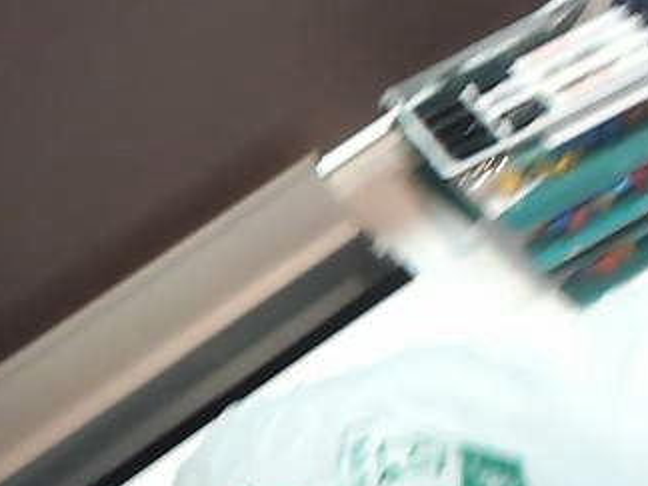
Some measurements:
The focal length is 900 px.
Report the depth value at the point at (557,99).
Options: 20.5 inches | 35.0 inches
20.5 inches
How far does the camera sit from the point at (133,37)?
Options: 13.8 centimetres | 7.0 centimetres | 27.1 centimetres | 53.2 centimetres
53.2 centimetres
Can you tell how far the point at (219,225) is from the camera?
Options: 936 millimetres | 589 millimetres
589 millimetres
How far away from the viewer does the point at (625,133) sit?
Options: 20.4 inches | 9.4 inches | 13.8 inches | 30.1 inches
20.4 inches
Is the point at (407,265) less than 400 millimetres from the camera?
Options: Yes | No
No
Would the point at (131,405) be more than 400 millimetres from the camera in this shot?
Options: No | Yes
Yes
